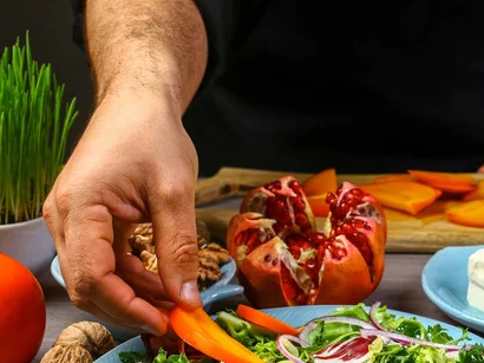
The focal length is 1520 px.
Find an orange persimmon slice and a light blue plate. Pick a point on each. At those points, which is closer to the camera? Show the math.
Orange persimmon slice: pixel (213, 338), depth ≈ 87.7 cm
Light blue plate: pixel (205, 295), depth ≈ 98.3 cm
Comparison: 87.7 < 98.3
Closer to the camera: orange persimmon slice
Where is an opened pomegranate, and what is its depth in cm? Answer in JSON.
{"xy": [306, 250], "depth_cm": 103.4}
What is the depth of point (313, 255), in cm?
103.0
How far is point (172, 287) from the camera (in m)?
0.888
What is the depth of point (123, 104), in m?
0.930
